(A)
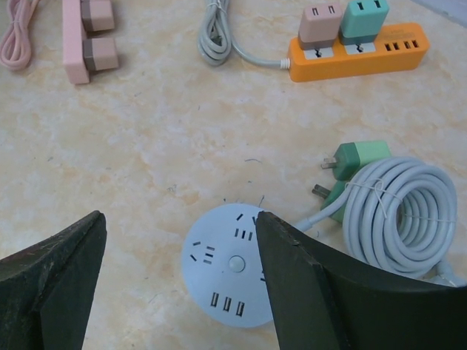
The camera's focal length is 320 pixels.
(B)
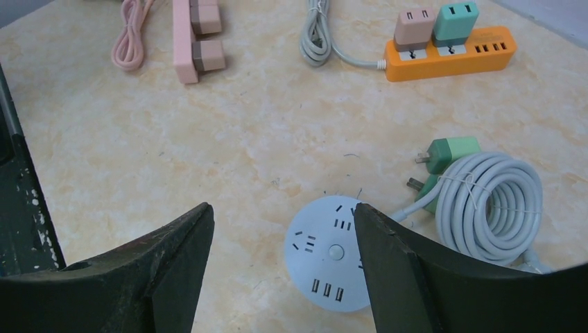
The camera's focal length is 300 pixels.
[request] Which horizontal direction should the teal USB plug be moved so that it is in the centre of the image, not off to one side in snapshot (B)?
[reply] left
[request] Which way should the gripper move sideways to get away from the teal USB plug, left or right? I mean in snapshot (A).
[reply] left
